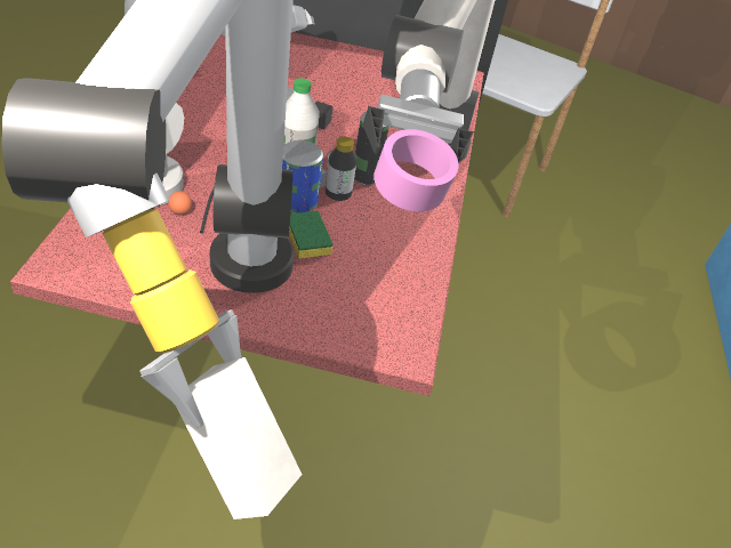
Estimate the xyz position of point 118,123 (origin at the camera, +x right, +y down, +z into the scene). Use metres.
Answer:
(-0.196, -0.119, 0.563)

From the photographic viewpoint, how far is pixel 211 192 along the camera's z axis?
4.168 ft

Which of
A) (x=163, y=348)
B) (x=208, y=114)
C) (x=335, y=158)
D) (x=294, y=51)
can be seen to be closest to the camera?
(x=163, y=348)

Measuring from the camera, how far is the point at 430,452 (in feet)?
6.255

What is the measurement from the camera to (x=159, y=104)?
61.4cm

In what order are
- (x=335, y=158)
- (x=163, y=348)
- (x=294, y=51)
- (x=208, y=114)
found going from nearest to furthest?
(x=163, y=348) < (x=335, y=158) < (x=208, y=114) < (x=294, y=51)

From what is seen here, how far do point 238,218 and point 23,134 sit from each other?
0.481m

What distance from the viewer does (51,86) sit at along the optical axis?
575mm

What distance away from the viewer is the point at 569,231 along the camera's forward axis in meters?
2.676

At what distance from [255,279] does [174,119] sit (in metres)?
0.307

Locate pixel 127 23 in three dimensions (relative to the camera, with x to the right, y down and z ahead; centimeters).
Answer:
(-20.7, -21.8, 61.9)

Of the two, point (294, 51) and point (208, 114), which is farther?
point (294, 51)

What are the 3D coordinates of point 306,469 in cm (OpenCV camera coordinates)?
(-14.9, 49.7, 181.9)

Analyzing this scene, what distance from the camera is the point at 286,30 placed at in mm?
832

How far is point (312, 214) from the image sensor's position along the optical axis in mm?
1235

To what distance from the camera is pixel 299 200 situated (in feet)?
4.078

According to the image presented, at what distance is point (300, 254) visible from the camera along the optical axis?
1177 millimetres

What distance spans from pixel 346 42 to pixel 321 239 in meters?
0.762

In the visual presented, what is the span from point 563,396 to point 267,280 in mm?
1287

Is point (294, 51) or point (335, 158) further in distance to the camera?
point (294, 51)

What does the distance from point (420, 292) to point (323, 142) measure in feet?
1.437

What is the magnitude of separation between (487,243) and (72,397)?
145.2 cm
